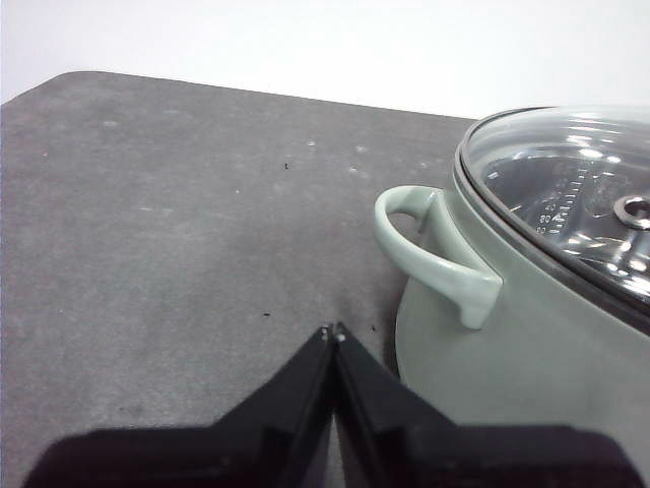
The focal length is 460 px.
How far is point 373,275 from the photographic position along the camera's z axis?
1.223ft

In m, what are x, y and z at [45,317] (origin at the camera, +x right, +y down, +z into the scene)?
(-0.180, 0.046, 0.290)

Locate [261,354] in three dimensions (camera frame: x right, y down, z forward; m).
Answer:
(-0.045, 0.069, 0.291)

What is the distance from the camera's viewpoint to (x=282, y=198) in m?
0.454

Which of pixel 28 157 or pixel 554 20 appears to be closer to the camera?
pixel 28 157

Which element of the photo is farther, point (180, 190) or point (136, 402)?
point (180, 190)

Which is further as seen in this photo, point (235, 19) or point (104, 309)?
point (235, 19)

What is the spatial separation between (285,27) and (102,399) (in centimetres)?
60.8

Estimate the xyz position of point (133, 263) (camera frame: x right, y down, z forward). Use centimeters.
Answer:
(-14.8, 1.4, 34.3)

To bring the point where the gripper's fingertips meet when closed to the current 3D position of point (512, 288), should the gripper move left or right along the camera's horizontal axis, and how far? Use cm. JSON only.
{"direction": "right", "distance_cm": 7.0}

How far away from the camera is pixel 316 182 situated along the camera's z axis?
49.4 centimetres

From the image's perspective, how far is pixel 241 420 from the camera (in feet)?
0.263

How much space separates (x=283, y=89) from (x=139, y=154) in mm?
321

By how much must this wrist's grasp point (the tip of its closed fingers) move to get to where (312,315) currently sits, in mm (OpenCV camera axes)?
(-14, 23, 192)

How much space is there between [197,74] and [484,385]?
673 mm

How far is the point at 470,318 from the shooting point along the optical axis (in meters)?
0.197

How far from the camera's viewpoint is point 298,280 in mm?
354

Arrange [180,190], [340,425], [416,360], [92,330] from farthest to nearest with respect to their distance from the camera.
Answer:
[180,190]
[92,330]
[416,360]
[340,425]

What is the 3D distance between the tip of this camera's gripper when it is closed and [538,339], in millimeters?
89

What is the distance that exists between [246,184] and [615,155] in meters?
0.319

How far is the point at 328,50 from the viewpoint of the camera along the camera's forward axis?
71.7 centimetres

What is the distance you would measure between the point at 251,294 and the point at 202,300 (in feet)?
0.112

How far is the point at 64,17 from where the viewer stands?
663mm

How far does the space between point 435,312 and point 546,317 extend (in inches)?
2.67

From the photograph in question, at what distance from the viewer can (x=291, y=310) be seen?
0.327 metres

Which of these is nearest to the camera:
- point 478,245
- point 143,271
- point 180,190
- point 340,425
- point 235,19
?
point 340,425

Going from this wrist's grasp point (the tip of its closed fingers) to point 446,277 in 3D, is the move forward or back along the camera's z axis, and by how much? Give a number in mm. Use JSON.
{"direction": "forward", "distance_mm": 59}
